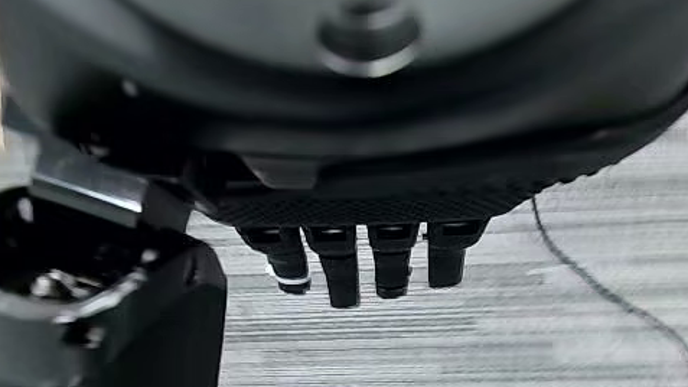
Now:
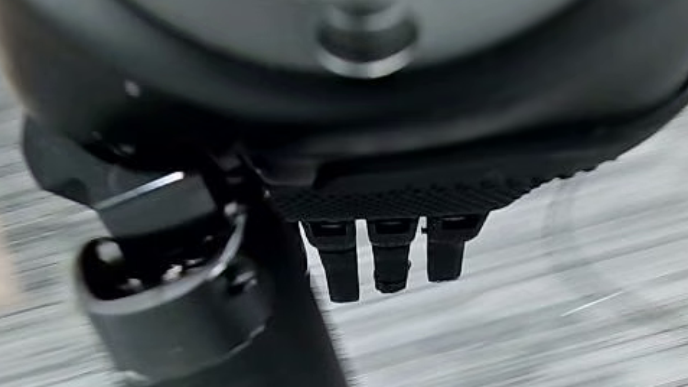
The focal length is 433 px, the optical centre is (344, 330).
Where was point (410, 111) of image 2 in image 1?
on the gripper
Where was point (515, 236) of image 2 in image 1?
hidden
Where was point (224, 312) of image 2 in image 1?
on the gripper
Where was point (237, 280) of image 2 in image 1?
on the gripper
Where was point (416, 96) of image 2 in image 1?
on the gripper
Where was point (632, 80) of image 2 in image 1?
on the gripper
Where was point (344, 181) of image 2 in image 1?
on the gripper
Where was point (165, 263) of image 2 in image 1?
on the gripper
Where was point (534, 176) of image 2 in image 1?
on the gripper
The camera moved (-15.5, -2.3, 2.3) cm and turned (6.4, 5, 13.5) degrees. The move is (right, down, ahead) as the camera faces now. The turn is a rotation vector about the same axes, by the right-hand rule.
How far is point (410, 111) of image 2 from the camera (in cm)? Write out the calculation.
Same point in image 1: it moves with the camera, so can't triangulate
Estimated depth ≈ 5.3 cm
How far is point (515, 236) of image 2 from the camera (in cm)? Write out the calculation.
Same point in image 1: hidden, so can't triangulate
Estimated depth ≈ 66.0 cm
